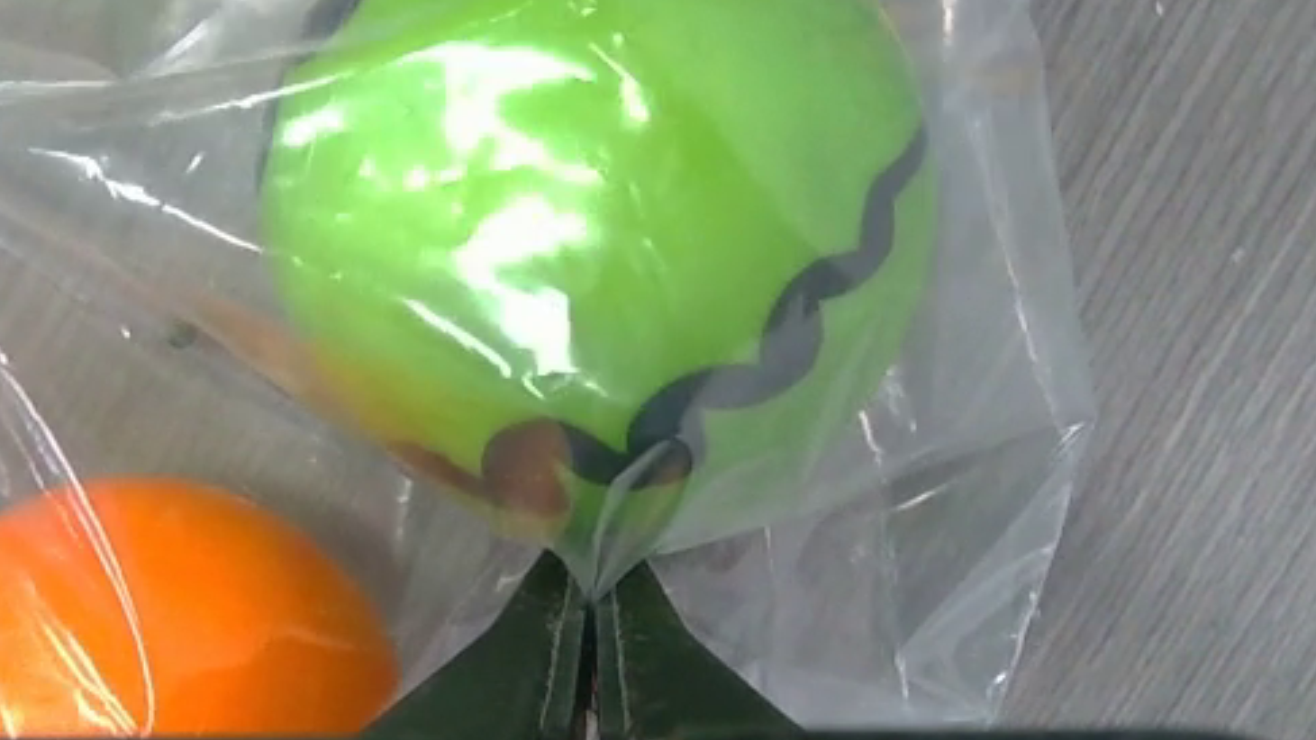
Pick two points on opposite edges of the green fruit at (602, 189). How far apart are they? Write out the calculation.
Physical size: about 7.3 cm
Opposite edges: (320, 48), (900, 338)
Size in the image = sqrt((900 - 320)^2 + (338 - 48)^2) = 648 px
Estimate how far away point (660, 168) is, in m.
0.104
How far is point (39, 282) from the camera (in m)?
0.175
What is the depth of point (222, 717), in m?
0.123
